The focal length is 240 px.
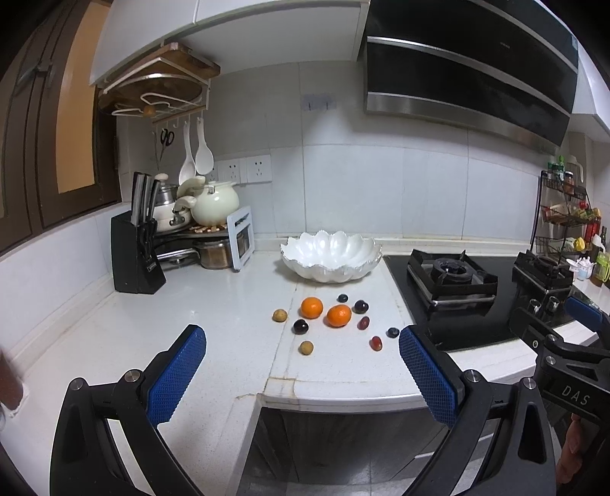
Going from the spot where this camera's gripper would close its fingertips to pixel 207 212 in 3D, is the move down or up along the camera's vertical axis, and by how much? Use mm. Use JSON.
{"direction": "up", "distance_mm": 170}

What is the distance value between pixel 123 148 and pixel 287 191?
2.080 ft

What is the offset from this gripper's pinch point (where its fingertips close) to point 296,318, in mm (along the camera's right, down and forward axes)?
(-10, 87, 334)

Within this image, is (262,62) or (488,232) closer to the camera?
(262,62)

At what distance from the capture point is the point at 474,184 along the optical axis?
25.75 inches

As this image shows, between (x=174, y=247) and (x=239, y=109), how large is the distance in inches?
21.02

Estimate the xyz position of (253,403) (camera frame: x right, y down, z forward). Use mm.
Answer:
(-68, 202, 277)

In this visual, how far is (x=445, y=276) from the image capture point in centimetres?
48.0

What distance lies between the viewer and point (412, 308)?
0.458 meters

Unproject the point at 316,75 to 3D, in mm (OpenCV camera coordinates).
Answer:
(47, -595, 589)

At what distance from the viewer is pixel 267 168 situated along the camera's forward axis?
733mm

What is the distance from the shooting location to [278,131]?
2.241ft

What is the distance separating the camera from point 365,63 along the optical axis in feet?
1.490

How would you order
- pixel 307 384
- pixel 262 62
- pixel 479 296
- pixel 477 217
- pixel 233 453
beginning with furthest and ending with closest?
pixel 477 217 > pixel 262 62 > pixel 479 296 > pixel 307 384 > pixel 233 453

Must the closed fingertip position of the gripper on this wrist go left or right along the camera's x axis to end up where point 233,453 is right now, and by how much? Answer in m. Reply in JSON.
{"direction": "left", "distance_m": 0.082}

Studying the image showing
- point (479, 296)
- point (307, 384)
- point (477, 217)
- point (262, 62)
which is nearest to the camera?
point (307, 384)

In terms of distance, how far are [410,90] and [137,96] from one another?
74.0 cm

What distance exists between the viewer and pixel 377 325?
0.428m

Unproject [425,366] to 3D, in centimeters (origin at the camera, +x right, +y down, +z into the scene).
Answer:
(5.2, 4.5, 8.1)

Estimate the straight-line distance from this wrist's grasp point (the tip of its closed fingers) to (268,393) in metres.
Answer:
0.233

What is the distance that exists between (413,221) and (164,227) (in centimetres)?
83.0

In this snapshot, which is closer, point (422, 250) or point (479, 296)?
point (479, 296)

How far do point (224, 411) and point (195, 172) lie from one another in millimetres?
659

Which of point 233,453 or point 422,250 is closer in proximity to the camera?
point 233,453

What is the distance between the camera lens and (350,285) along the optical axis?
22.85 inches

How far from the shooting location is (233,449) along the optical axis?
0.674ft

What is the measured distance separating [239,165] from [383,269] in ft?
1.887
